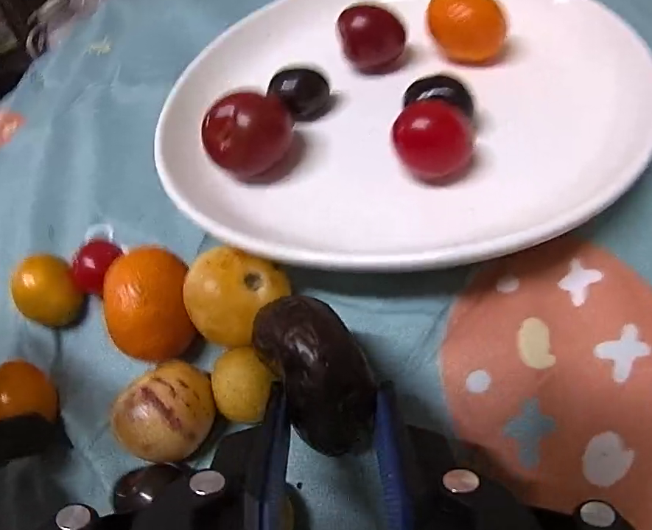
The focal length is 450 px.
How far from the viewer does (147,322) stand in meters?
0.15

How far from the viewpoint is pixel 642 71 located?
160 millimetres

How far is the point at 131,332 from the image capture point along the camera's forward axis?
154 millimetres

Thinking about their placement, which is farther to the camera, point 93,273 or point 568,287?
point 93,273

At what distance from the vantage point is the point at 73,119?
335mm

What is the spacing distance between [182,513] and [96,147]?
29.9cm

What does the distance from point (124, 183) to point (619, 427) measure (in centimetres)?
27.7

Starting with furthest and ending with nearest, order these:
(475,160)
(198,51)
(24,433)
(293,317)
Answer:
(198,51) → (475,160) → (24,433) → (293,317)

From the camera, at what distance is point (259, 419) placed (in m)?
0.15

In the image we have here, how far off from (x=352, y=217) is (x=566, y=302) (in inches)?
3.60

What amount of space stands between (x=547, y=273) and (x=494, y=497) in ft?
0.34

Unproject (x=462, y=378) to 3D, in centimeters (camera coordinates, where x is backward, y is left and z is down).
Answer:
(-13.9, -4.4, 3.6)

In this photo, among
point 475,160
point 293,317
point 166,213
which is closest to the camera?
point 293,317

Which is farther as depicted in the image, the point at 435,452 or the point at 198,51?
the point at 198,51

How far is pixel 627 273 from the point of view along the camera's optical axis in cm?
14.0

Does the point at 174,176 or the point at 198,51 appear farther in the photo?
the point at 198,51

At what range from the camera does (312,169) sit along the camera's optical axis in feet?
0.69

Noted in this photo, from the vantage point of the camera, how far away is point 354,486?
131 mm

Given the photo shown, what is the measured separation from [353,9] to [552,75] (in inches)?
4.48

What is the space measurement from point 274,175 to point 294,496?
14.3cm

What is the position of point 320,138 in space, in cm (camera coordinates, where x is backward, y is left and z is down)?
(-22.2, 0.3, -6.4)

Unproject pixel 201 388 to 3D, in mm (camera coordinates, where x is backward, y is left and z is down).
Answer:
(-146, 42, 41)

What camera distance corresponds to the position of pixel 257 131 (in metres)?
0.19
